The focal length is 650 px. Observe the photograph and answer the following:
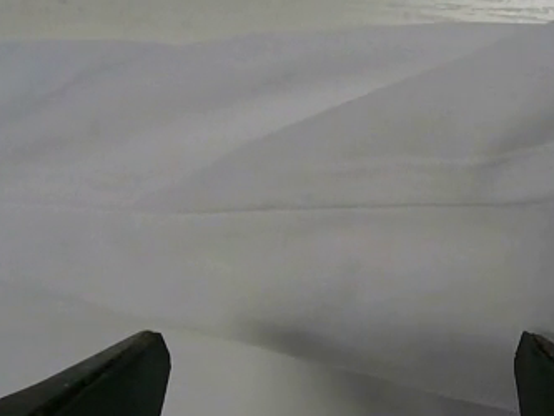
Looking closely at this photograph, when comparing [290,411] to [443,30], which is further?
[290,411]

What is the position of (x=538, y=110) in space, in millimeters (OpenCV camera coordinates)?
(64, -24, 157)

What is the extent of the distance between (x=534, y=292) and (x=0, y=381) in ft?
0.762

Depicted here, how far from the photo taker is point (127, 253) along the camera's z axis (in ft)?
0.783

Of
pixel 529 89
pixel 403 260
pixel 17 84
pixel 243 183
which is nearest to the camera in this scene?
pixel 529 89

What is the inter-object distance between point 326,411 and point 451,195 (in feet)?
0.268

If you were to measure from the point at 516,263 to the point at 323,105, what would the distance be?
0.229 ft

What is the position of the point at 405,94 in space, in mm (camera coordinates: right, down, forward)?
(34, -30, 175)

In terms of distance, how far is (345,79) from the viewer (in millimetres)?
184

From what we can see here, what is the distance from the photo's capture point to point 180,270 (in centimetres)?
22.7

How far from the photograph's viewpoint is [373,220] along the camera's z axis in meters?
0.185

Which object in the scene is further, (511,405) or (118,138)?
(118,138)

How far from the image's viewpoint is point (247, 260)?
211mm

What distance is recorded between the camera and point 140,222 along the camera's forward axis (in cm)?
23.3

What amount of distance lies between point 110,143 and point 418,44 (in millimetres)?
114

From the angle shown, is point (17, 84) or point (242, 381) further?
point (17, 84)

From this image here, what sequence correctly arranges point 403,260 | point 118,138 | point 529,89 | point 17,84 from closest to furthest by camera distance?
1. point 529,89
2. point 403,260
3. point 118,138
4. point 17,84

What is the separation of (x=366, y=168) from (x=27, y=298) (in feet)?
0.523

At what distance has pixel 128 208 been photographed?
0.770 feet

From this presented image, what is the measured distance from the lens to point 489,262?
0.168 metres

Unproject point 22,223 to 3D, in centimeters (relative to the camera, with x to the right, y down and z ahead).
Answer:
(-9.7, 0.7, 26.6)

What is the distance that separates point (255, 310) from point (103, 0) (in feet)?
0.363

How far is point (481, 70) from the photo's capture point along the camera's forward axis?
163 mm
